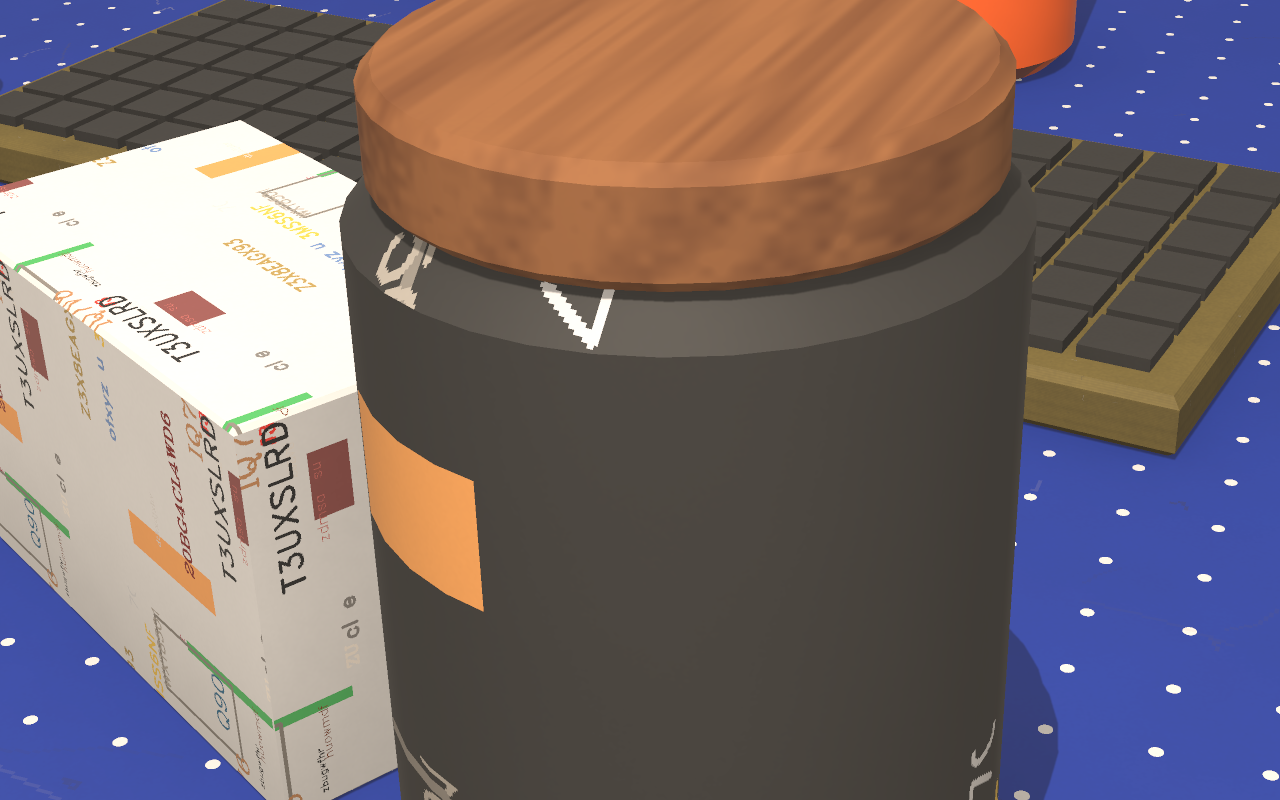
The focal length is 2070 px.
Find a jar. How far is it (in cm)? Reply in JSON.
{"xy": [692, 395], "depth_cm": 22.3}
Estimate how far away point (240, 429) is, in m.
0.30
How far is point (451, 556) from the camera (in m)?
0.25
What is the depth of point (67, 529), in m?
0.38
